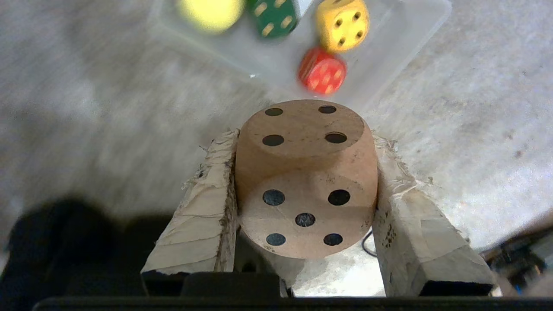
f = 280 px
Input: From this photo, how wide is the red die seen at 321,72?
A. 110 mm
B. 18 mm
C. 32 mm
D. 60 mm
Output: D.
